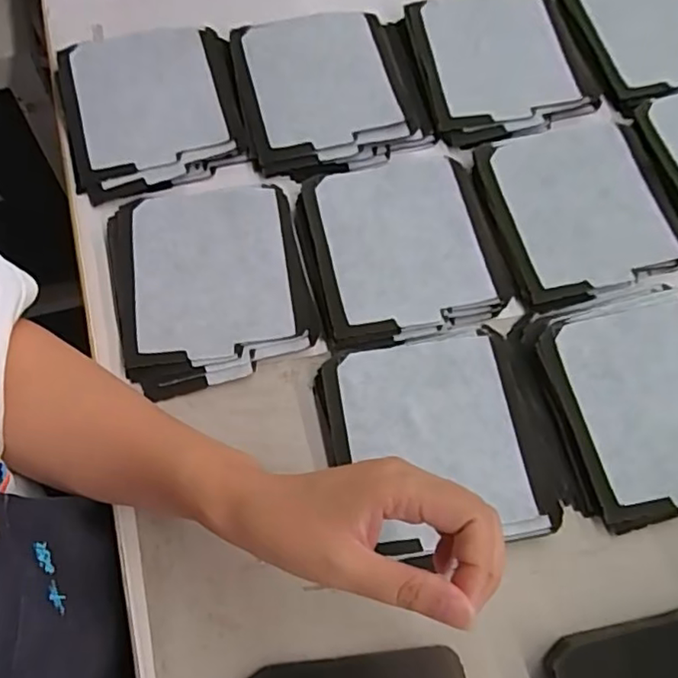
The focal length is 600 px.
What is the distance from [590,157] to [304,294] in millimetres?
245

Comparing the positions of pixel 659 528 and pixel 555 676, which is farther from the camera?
pixel 659 528

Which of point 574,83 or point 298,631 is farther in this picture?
point 574,83

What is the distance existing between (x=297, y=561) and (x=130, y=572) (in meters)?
0.138

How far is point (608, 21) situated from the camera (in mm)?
570

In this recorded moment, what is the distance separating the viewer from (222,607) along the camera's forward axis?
343 millimetres

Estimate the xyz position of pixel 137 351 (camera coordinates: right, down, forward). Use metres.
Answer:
(-0.138, 0.010, 0.401)

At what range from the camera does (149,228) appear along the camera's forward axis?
0.444m

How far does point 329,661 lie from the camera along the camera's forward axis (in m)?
0.336

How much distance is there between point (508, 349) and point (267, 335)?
168 millimetres

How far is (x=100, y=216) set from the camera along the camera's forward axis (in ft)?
1.469

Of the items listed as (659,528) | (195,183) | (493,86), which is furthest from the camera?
(493,86)

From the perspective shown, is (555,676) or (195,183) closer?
(555,676)

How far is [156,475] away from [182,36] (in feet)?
1.293

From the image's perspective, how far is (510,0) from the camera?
0.580 meters

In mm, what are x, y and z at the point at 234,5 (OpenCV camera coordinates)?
(-92, -280, 544)

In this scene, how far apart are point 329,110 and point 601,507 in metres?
0.352

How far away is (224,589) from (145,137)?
13.28 inches

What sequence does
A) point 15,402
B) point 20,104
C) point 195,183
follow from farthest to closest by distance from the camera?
point 20,104, point 195,183, point 15,402

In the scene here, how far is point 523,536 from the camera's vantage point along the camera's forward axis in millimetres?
370

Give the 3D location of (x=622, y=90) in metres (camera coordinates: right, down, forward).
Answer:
(0.225, -0.196, 0.535)

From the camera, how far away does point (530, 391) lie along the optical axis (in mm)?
420

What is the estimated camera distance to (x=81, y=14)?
0.536 meters
